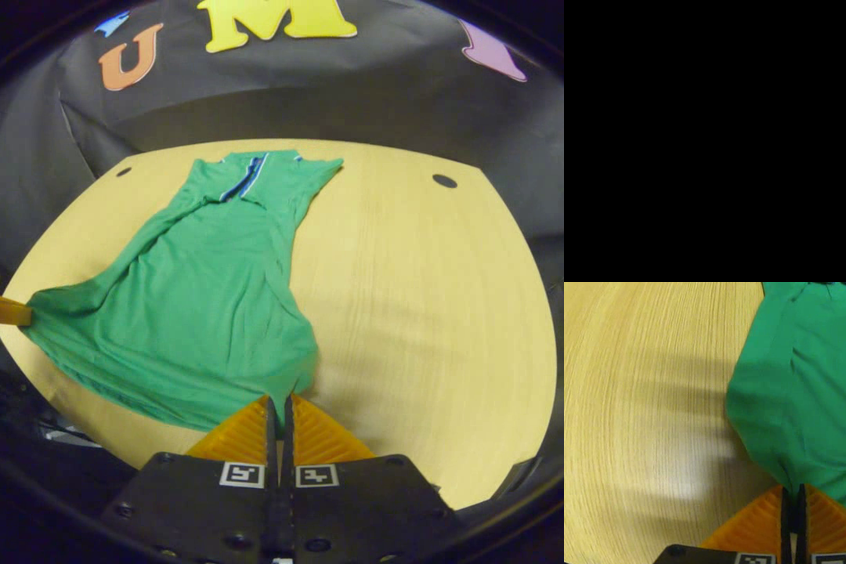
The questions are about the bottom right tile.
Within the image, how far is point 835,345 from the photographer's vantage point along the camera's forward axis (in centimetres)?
20.4

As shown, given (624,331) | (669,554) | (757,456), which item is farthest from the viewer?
(624,331)

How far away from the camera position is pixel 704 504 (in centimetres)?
18.8

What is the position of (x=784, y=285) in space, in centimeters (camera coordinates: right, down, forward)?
(8.5, -19.9, 22.6)

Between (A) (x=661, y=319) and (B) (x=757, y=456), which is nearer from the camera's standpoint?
(B) (x=757, y=456)

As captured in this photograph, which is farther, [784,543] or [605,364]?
[605,364]

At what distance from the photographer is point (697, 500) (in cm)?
19.0

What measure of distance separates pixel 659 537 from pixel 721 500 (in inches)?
2.98

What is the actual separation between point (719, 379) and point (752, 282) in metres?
0.17

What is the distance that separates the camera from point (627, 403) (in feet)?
0.69

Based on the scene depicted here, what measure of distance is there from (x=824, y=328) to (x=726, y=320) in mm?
114

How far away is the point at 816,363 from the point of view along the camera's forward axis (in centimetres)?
20.1

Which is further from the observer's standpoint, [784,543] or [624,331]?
[624,331]

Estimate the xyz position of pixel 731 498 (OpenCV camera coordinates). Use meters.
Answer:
(0.019, 0.074, 0.187)

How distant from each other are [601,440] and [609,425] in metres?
0.02

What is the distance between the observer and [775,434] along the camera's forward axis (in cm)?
18.2

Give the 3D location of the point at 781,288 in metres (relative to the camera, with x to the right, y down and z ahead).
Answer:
(0.081, -0.191, 0.226)

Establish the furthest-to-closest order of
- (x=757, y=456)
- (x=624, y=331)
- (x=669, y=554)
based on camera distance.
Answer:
(x=624, y=331)
(x=757, y=456)
(x=669, y=554)

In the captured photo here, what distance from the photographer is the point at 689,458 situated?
197 mm

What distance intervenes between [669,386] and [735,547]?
165 millimetres

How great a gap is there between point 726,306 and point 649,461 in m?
0.20

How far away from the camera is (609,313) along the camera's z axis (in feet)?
0.78

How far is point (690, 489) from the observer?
0.19 meters
